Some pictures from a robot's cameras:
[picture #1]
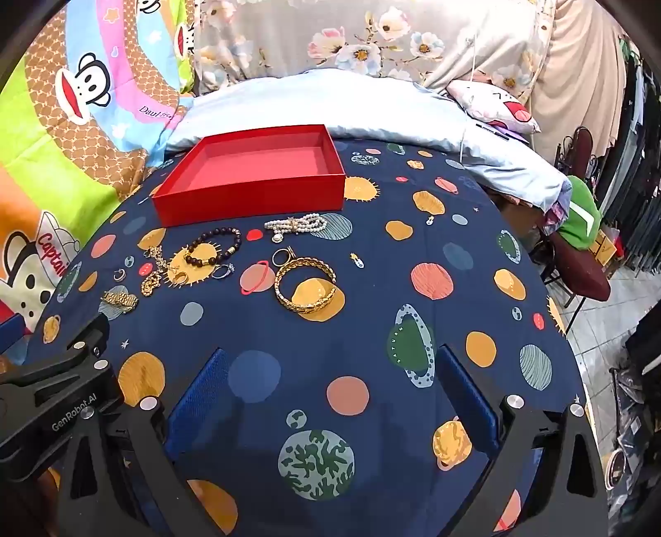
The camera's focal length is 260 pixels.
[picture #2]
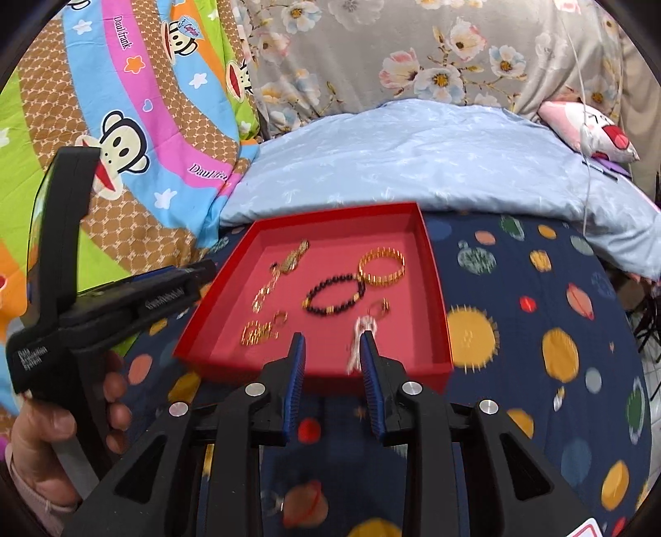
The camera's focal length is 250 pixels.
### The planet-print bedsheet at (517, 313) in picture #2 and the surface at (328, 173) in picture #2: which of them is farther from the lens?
the surface at (328, 173) in picture #2

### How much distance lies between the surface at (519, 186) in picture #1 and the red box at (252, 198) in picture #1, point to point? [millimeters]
approx. 653 millimetres

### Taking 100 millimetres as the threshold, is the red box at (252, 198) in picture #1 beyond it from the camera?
yes

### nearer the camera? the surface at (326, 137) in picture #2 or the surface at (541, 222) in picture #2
the surface at (541, 222) in picture #2

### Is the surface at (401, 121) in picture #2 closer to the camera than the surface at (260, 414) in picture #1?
no

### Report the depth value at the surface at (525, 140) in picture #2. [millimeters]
approx. 564 millimetres

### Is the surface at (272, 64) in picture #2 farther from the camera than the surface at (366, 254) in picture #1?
yes

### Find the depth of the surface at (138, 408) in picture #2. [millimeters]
approx. 212 millimetres

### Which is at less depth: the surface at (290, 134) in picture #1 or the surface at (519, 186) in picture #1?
the surface at (290, 134) in picture #1

